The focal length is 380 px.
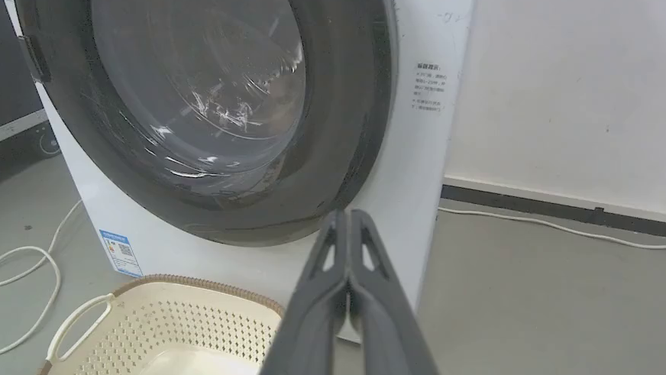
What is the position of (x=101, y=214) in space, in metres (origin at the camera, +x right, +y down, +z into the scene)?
(-0.413, 0.048, 0.664)

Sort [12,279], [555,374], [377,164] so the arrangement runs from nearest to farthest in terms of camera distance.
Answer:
[377,164], [555,374], [12,279]

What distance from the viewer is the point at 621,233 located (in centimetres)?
88.3

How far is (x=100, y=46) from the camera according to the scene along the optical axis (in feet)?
1.611

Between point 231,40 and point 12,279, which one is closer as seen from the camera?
point 231,40

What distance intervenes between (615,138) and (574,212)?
0.663 ft

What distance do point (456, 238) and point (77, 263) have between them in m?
0.872

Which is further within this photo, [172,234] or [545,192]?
[545,192]

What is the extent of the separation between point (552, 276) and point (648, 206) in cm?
32.1

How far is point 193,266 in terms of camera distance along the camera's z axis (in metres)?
0.651

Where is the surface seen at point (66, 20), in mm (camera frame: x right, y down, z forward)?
(-329, -207, 460)

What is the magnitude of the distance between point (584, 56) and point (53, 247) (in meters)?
1.256

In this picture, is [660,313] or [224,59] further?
[660,313]

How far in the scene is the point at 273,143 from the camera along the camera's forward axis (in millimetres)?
485

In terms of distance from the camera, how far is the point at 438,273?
0.801 m

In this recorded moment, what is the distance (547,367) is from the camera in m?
0.606

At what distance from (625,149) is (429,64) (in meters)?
0.725

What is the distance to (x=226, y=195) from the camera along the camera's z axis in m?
0.464

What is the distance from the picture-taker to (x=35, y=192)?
42.26 inches

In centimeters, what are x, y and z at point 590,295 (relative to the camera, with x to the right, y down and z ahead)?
(52.6, 22.2, 73.3)

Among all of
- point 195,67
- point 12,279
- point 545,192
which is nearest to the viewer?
point 195,67

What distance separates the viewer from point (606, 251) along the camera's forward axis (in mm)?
844

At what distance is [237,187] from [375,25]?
10.05 inches
